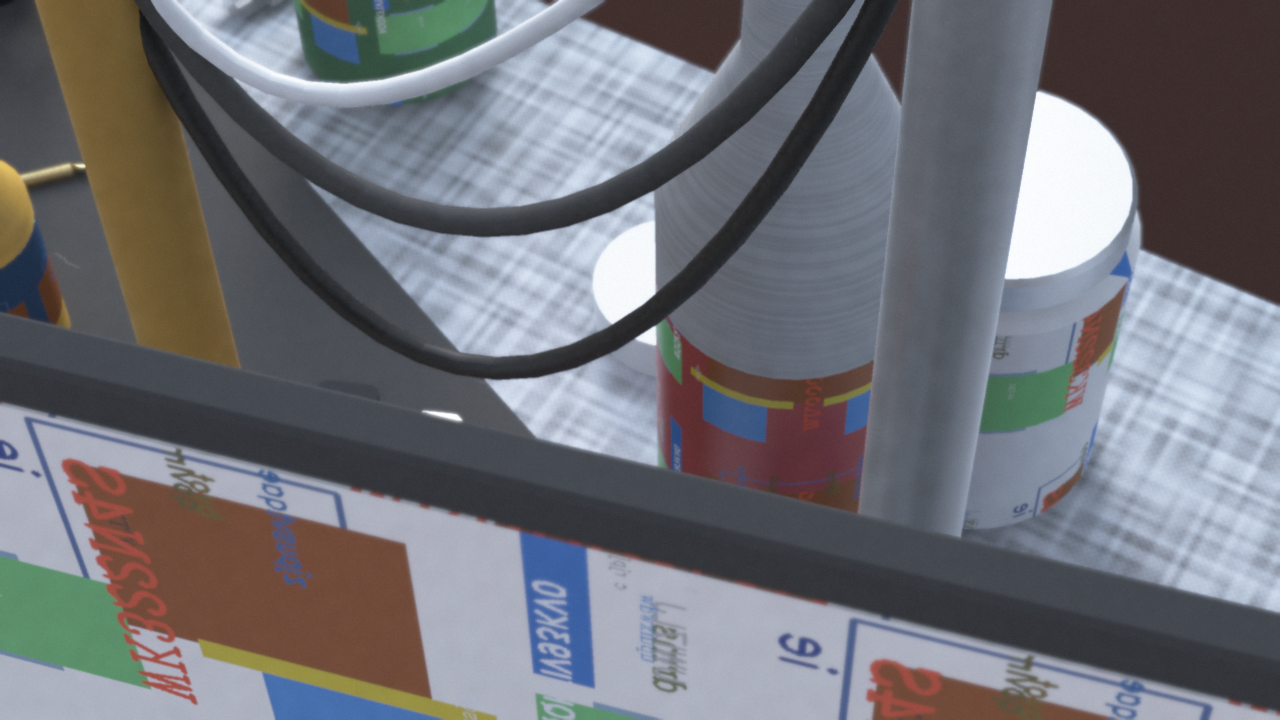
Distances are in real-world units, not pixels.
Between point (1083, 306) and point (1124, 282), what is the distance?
1.8 cm

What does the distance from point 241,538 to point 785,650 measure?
7.3 centimetres

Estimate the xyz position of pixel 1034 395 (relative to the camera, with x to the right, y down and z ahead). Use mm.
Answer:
(121, 11, 725)

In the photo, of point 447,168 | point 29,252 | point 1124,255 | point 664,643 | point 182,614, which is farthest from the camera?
point 447,168

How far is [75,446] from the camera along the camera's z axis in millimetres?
302

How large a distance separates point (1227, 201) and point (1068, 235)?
533 millimetres

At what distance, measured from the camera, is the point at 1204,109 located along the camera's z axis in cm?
116.2

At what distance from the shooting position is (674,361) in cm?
66.4

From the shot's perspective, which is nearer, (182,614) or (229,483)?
(229,483)

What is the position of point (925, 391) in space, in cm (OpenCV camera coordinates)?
(6.3, 0.7, 52.1)

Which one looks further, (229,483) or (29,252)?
(29,252)

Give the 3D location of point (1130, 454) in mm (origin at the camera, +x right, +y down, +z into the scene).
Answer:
(168, 32, 806)

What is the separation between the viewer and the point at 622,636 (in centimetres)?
29.9

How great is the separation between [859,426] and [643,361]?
171mm

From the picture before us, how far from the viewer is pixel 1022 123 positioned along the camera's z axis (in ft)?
1.504

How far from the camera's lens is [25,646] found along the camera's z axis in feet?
1.160

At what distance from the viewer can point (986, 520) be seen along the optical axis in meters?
0.778

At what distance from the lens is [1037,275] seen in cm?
68.7

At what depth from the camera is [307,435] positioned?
11.22 inches

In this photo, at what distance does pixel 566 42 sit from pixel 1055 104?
0.260 meters

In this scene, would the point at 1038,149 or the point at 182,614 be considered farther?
the point at 1038,149

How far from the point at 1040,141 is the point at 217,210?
322 millimetres

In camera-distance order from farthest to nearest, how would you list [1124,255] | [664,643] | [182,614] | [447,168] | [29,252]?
[447,168] > [29,252] > [1124,255] > [182,614] > [664,643]
